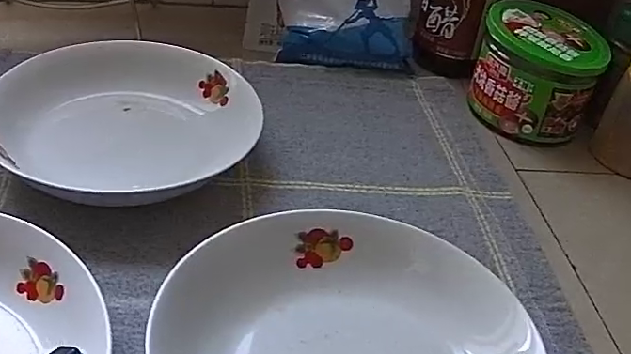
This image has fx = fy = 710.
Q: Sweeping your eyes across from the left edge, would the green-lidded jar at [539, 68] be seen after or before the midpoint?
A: after
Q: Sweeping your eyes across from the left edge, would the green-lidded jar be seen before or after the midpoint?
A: after
